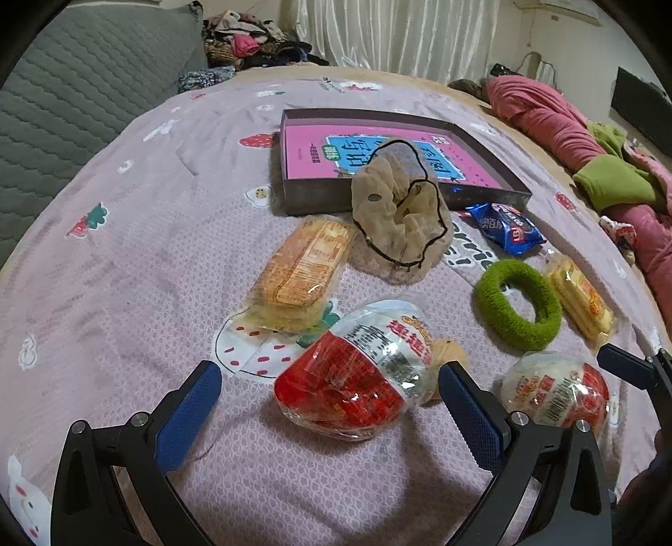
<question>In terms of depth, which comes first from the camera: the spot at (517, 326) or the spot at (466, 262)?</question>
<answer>spot at (517, 326)</answer>
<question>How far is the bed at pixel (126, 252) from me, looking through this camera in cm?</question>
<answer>17.1</answer>
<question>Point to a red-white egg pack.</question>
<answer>(355, 370)</answer>
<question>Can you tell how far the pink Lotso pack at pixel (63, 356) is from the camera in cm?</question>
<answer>Pink Lotso pack not visible.</answer>
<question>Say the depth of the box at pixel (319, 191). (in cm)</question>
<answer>21.3</answer>
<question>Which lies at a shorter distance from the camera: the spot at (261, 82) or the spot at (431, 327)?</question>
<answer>spot at (431, 327)</answer>
